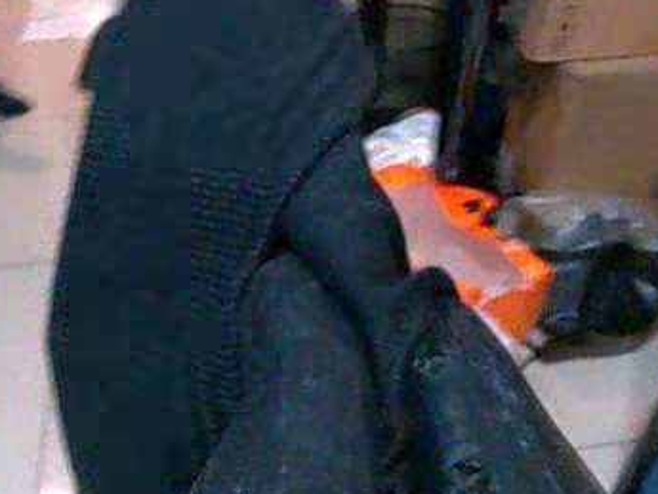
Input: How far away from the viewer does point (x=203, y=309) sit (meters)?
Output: ~0.098 m
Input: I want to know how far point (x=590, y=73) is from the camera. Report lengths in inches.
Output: ~42.2 in
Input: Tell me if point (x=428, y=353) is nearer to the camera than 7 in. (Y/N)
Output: Y
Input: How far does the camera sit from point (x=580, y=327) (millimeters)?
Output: ~1094 mm
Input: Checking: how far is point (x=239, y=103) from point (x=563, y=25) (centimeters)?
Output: ~104.3 cm
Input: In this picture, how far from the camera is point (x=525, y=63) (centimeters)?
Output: ~110.7 cm
